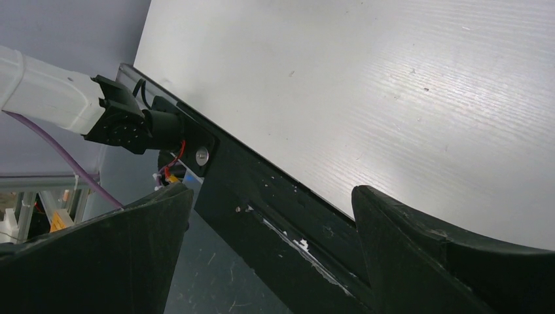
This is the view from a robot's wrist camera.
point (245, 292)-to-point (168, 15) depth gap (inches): 6.1
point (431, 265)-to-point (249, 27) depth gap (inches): 12.7
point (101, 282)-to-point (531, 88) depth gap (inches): 5.4
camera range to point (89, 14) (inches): 21.7
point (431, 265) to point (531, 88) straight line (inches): 8.6
